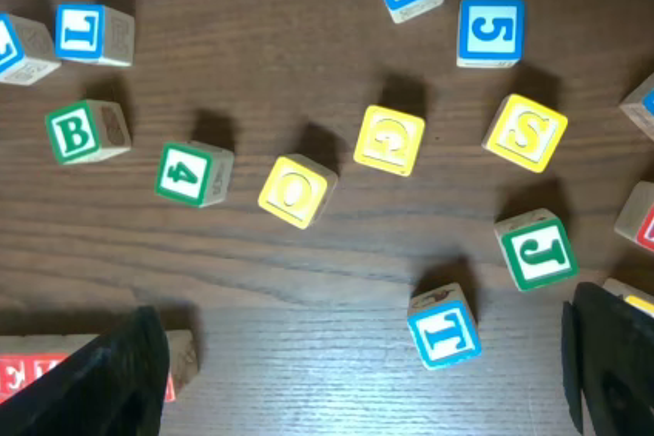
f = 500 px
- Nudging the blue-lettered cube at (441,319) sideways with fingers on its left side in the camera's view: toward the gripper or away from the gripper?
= away from the gripper
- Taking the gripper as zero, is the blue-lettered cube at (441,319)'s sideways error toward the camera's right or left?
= right
